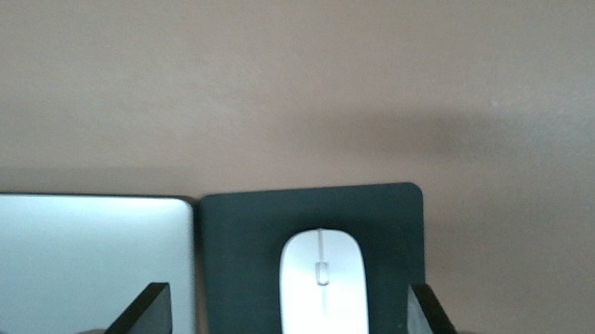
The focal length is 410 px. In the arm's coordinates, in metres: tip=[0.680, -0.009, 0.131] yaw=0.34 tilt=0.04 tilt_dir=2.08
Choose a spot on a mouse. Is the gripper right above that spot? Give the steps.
Mouse: pixel (322, 265)
Where the gripper would land: (301, 234)
Offset right in the image ≈ 0.014 m
Offset up in the image ≈ -0.021 m
Image right, in the arm's axes = (cos(yaw), sin(yaw)) = (cos(0.34), sin(0.34)) = (0.943, 0.333)
Image up, in the arm's axes = (-sin(yaw), cos(yaw)) = (-0.333, 0.943)
Move = offset right × image right + offset up × image up = 0.014 × (0.943, 0.333) + (-0.021) × (-0.333, 0.943) = (0.020, -0.015) m
Target = tip + move = (0.680, -0.009) + (0.020, -0.015) = (0.700, -0.024) m
Distance to move = √(0.020² + (-0.015)²) = 0.025 m
Lined up (within 0.02 m)? 0.025 ≥ 0.02, so no
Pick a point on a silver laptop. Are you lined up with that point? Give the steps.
Silver laptop: pixel (65, 260)
Where the gripper would land: (301, 234)
Offset right in the image ≈ -0.166 m
Offset up in the image ≈ -0.016 m
Image right, in the arm's axes = (cos(yaw), sin(yaw)) = (cos(0.34), sin(0.34)) = (0.943, 0.333)
Image up, in the arm's axes = (-sin(yaw), cos(yaw)) = (-0.333, 0.943)
Move = offset right × image right + offset up × image up = -0.166 × (0.943, 0.333) + (-0.016) × (-0.333, 0.943) = (-0.151, -0.070) m
Target = tip + move = (0.680, -0.009) + (-0.151, -0.070) = (0.529, -0.079) m
Distance to move = √((-0.151)² + (-0.070)²) = 0.166 m
Lined up (within 0.02 m)? 0.166 ≥ 0.02, so no
